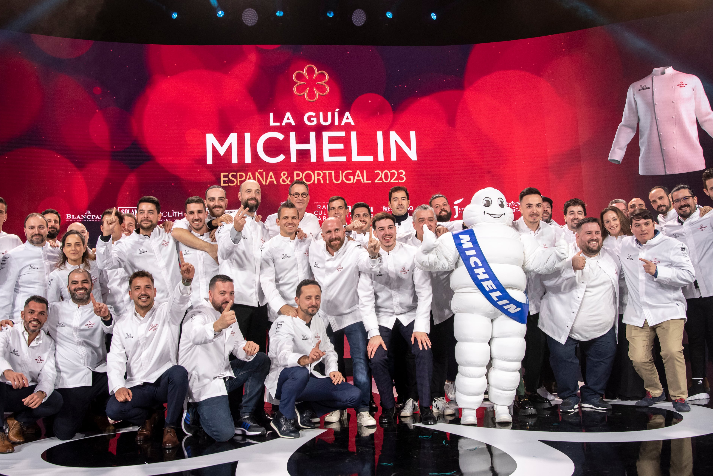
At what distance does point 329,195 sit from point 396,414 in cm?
364

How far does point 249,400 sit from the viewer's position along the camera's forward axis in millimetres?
3830

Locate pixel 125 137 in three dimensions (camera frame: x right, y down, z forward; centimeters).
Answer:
(-278, -120, 706)

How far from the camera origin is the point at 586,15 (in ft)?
25.4

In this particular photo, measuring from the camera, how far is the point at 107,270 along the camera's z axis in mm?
4667

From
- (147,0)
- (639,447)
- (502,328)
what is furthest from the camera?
(147,0)

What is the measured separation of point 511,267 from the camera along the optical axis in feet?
12.5

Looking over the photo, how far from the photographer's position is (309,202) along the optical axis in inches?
287

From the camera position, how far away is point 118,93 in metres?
7.09

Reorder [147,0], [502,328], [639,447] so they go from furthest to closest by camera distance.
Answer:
[147,0] > [502,328] > [639,447]

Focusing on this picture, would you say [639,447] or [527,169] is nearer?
[639,447]

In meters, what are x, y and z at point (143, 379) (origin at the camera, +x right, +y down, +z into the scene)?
(-1.37, 0.91, 3.72)

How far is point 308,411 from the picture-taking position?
3.92 meters

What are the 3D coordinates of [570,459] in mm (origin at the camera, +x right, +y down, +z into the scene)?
(1094, 1133, 2988)

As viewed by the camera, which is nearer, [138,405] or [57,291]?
[138,405]

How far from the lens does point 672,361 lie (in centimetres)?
405

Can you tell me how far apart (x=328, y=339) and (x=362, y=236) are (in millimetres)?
1037

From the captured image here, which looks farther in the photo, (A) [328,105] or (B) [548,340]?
(A) [328,105]

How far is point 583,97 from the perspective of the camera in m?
7.39

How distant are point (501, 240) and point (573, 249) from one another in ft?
2.57

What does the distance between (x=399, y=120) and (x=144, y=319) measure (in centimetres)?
458

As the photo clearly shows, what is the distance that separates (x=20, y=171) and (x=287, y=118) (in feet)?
10.4

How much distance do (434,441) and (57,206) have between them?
541 centimetres
